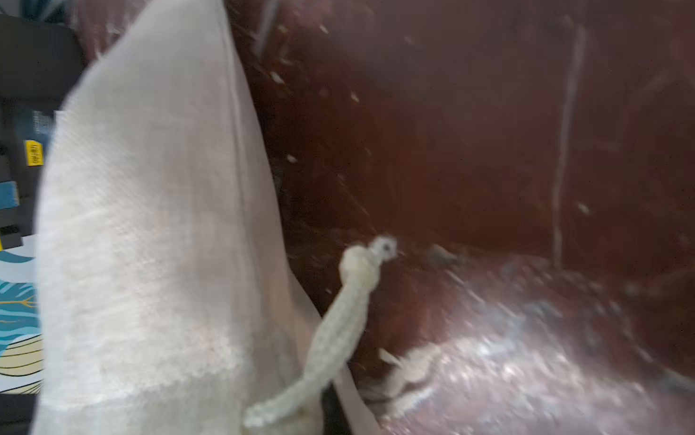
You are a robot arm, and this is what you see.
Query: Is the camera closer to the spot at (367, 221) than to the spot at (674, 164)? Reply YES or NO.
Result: NO
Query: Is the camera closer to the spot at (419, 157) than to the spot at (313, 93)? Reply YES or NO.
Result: YES
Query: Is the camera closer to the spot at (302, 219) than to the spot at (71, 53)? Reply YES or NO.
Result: YES
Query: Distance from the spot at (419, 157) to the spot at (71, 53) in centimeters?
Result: roughly 51.5 centimetres
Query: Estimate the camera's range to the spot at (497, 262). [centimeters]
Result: roughly 11.7 centimetres
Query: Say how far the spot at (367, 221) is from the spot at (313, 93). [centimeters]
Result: roughly 6.2 centimetres
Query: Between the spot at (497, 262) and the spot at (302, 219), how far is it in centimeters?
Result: roughly 9.2 centimetres
